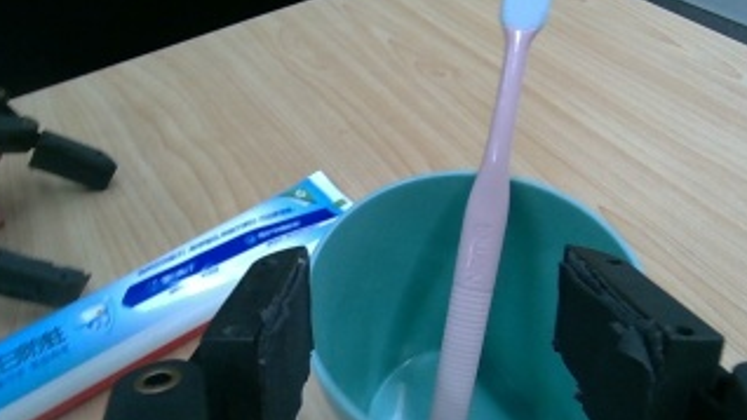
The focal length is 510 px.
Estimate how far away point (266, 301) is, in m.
0.078
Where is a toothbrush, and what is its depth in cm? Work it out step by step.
Pixel: (475, 256)
Edge pixels: (465, 208), (507, 216)
Span in the image = √((507 − 465)² + (216 − 208)²) = 43 px
Real span ≈ 1.2 cm
Distance = focal length × real span / span in the image = 510 × 1.2 / 43 = 14.2 cm
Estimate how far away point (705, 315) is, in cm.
23.2
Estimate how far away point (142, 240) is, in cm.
28.0
